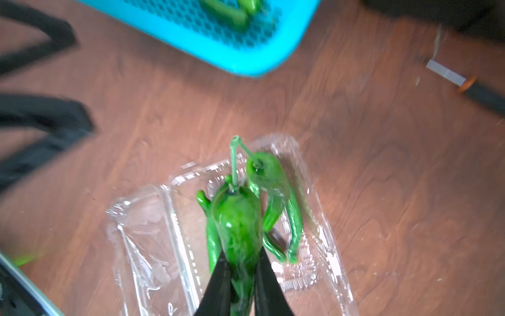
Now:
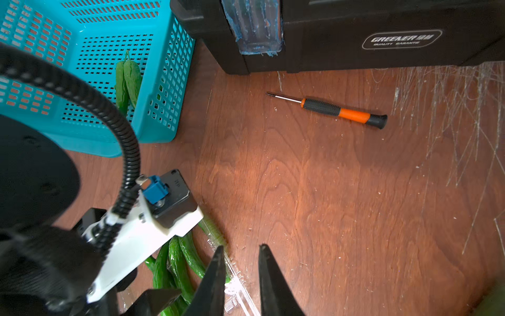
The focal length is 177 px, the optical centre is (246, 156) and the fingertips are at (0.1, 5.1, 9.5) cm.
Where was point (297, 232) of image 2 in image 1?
[395, 237]
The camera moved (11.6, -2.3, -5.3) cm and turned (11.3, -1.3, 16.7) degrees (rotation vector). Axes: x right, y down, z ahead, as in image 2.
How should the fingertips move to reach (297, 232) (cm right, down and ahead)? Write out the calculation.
In image 1: (395, 237)
Lens distortion: small
With the camera's turn undone = (395, 237) rotated by (-11.3, 1.3, -16.7) degrees = (441, 231)
Disparity in x = 441 - 297 = 144 px
Pixels from centre = 441 - 246 = 195 px
Depth = (focal length * move right - pixels from centre * move ahead) / disparity = (177 * 11.6 - 195 * (-5.3)) / 144 = (2053.2 - (-1033.5)) / 144 = 3086.7 / 144 = 21.4 cm
Right of the camera ≈ 6.1 cm
Down from the camera ≈ 8.5 cm
From the fingertips = (right, down, depth) - fingertips = (6.1, 8.5, 21.4) - (0.1, 5.1, 9.5) = (6.0, 3.4, 11.9) cm
Between the fingers? no
